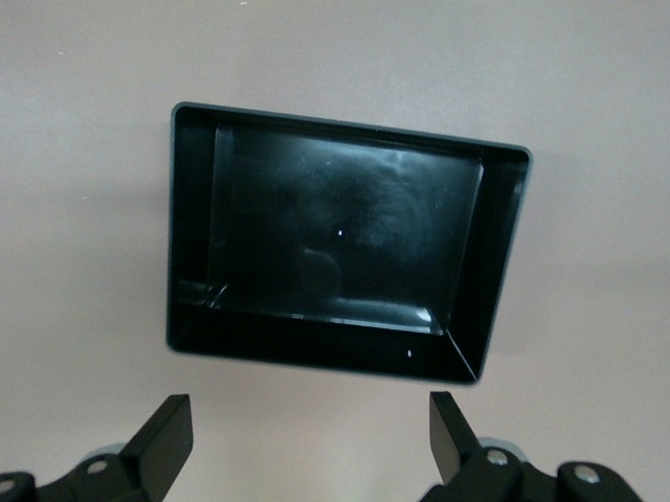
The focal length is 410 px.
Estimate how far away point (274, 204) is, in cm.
46.7
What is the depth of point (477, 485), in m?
0.093
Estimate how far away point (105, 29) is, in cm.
42.2
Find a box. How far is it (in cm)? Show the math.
Location: (345, 128)
Endpoints: (170, 226), (507, 264)
Size in the image = sqrt((507 - 170)**2 + (264 - 226)**2) = 339 px
Real size ~ 32.4 cm
Distance from the camera = focal length * real size / size in the image = 410 * 32.4 / 339 = 39.2 cm
